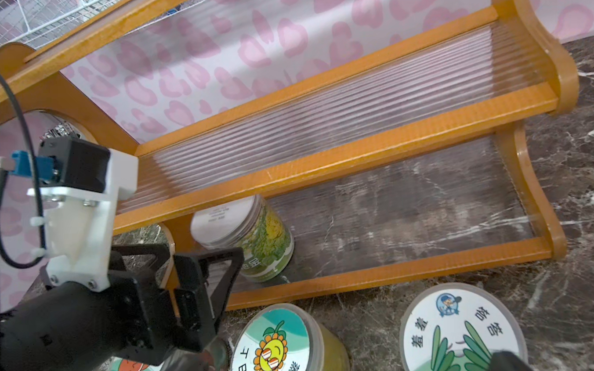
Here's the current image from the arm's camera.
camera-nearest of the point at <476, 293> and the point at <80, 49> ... point at <476, 293>
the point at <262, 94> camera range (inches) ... 26.1
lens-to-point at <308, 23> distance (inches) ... 21.1
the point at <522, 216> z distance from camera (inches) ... 11.5
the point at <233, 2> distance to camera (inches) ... 21.6
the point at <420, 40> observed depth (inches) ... 11.8
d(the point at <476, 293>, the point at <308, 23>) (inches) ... 19.3
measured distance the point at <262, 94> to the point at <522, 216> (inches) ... 21.0
